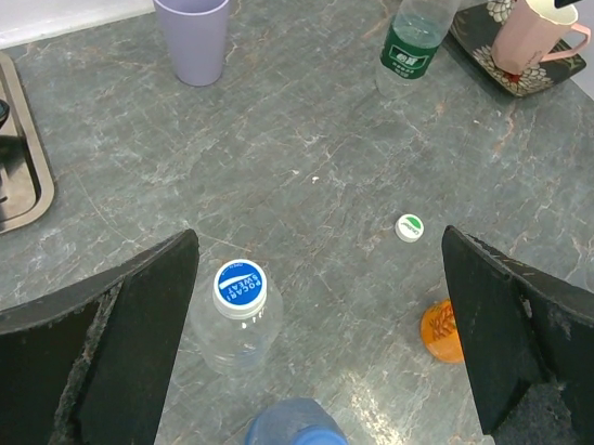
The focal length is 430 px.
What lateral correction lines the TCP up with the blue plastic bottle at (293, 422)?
16 mm to the left.
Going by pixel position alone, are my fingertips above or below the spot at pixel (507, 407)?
Above.
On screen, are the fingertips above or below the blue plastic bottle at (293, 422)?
Above.
